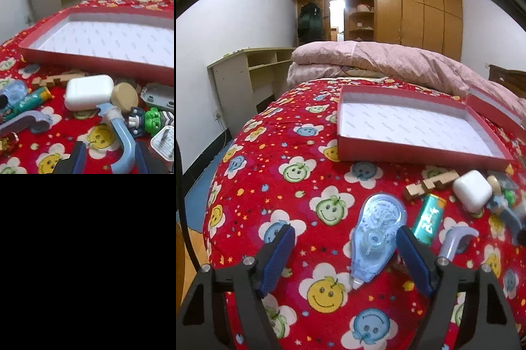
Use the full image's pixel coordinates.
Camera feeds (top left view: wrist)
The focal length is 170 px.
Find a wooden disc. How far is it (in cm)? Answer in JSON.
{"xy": [125, 95], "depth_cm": 17.4}
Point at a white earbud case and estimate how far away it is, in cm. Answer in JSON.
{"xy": [89, 91], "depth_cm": 18.0}
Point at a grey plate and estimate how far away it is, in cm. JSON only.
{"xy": [172, 100], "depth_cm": 17.7}
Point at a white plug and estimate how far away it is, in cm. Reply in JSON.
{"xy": [169, 143], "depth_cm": 13.0}
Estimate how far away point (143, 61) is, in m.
0.232
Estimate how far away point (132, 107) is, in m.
0.171
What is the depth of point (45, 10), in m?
1.299
